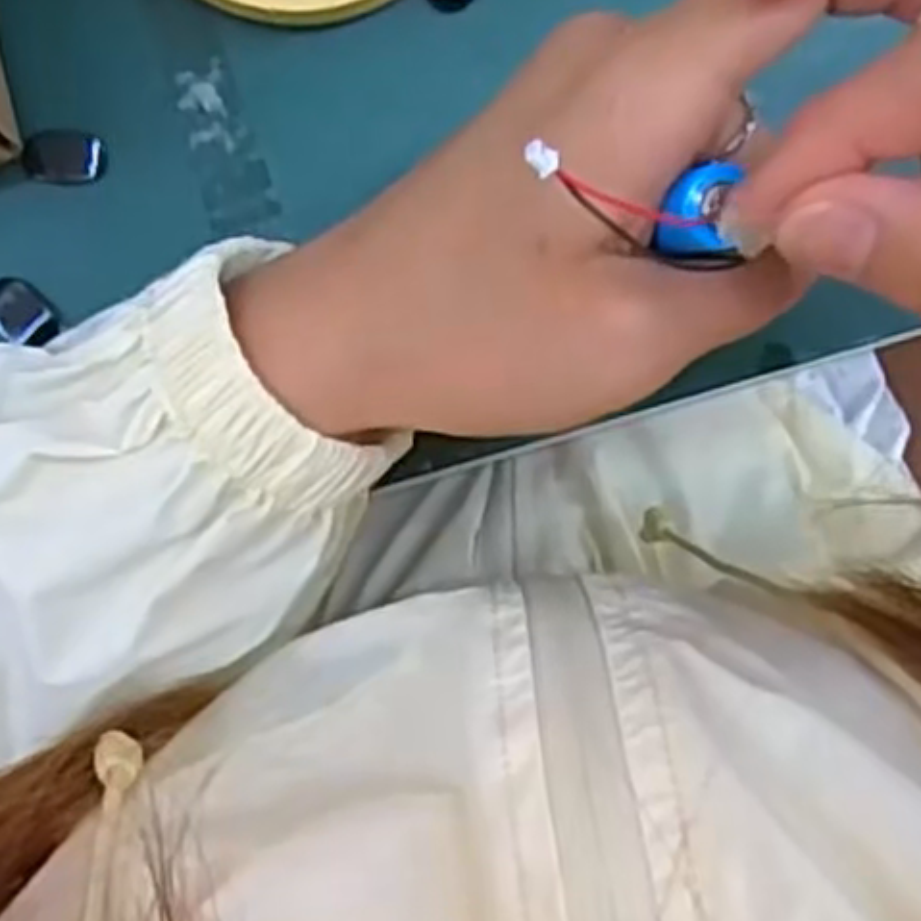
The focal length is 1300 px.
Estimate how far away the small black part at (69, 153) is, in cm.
32.4
